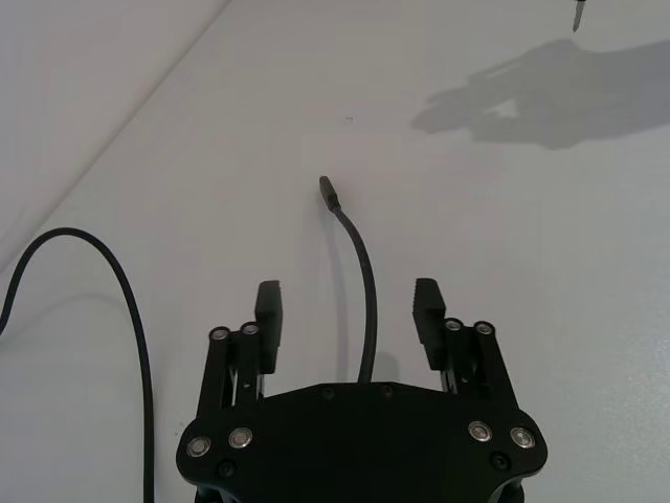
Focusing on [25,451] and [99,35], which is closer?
[25,451]

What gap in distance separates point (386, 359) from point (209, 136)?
273mm

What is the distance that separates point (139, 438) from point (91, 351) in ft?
0.250

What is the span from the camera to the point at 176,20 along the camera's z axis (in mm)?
504

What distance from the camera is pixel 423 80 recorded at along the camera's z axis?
34.9 cm

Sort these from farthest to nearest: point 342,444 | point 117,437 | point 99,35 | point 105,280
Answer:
1. point 99,35
2. point 105,280
3. point 117,437
4. point 342,444

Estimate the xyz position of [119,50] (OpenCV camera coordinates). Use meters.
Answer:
(-0.229, -0.216, 0.435)

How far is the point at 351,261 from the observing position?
0.260 m

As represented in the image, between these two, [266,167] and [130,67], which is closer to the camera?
[266,167]

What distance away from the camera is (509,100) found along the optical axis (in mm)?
308

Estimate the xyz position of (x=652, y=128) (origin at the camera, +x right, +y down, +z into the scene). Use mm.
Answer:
(206, -81, 263)

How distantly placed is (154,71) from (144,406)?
404mm

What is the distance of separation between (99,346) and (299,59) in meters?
0.327

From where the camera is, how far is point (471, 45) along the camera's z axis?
1.180 feet

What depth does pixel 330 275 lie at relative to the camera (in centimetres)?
25.7

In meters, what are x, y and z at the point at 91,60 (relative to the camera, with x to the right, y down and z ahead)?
(-0.241, -0.192, 0.405)

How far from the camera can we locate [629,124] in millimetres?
269

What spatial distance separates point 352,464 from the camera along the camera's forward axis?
0.094 meters

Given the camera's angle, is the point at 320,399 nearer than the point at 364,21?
Yes

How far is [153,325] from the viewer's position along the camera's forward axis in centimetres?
26.5

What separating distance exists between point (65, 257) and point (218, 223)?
13.4 cm

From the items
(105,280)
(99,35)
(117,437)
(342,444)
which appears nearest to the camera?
(342,444)

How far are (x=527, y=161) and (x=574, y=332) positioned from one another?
120 millimetres
